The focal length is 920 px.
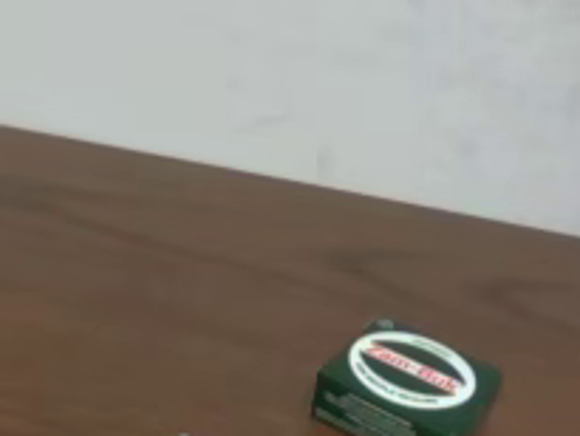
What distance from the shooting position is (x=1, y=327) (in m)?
0.427

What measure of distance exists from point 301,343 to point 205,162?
21.5 cm

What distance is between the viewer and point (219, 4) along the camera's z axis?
58.9 cm

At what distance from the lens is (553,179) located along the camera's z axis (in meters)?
0.597

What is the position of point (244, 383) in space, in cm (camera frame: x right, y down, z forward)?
(-2.1, 7.6, 41.5)

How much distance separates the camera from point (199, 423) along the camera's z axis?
38.4 cm

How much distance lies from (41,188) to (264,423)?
251mm

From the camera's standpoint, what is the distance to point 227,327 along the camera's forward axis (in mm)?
456

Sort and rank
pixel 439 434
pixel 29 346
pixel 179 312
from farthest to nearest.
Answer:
1. pixel 179 312
2. pixel 29 346
3. pixel 439 434

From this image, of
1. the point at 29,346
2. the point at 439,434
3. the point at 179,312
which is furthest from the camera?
the point at 179,312

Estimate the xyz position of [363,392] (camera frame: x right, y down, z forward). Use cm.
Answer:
(3.0, 7.3, 38.0)

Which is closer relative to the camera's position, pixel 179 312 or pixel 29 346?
pixel 29 346

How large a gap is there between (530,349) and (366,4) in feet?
0.759

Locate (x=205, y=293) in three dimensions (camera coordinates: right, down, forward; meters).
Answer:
(-0.045, 0.040, 0.481)

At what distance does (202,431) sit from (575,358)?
0.207m

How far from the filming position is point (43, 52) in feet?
2.035

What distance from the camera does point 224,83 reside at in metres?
0.608

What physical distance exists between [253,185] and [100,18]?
0.477 ft

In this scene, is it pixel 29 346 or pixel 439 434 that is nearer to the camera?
pixel 439 434

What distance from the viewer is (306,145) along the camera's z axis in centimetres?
61.5

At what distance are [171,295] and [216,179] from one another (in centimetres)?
15.7

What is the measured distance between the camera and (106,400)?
1.277 feet
